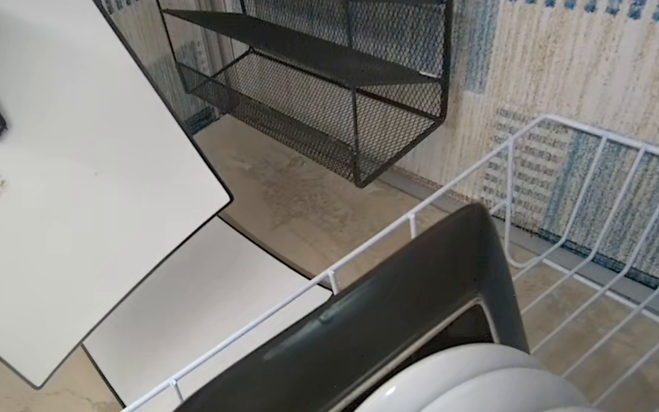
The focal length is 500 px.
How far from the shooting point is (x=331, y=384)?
225mm

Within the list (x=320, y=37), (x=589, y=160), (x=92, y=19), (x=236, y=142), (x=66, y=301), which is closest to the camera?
(x=92, y=19)

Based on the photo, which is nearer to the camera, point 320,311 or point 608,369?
point 320,311

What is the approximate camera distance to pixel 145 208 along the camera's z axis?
1.202 feet

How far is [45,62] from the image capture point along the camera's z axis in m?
0.294

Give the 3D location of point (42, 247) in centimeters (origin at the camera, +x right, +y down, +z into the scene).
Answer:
(-20.6, 2.6, 32.6)

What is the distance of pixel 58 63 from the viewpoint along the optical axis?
0.299 metres

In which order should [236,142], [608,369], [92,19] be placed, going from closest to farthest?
[92,19] < [608,369] < [236,142]

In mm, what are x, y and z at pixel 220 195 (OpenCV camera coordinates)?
(-88, -8, 402)

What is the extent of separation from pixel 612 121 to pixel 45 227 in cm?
46.2

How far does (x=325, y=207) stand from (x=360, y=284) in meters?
0.386

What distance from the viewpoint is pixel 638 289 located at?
1.708 ft

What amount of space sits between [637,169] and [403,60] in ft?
0.710

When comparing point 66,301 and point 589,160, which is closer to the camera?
point 66,301

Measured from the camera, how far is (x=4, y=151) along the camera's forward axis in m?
0.294

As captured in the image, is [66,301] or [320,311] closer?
[320,311]

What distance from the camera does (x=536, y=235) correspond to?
0.593 m

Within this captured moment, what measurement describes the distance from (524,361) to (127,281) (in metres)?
0.268

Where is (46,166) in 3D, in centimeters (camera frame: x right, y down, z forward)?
(-19.2, -2.8, 31.3)

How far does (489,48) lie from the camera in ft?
1.803

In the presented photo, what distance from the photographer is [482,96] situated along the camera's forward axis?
574mm

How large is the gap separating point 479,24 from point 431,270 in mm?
349

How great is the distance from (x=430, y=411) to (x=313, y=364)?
52mm
